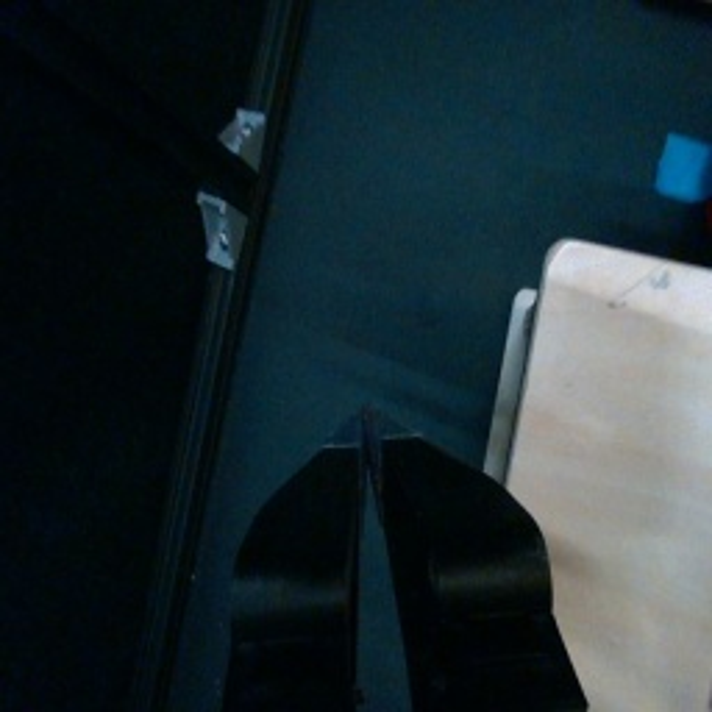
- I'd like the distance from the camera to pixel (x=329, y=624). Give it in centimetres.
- Close to 7 centimetres.
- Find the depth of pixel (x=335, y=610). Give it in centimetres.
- About 7 centimetres from the camera.
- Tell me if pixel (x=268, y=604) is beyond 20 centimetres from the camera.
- Nope.
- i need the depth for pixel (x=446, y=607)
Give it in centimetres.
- Around 7 centimetres.
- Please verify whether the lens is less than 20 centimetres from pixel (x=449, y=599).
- Yep.
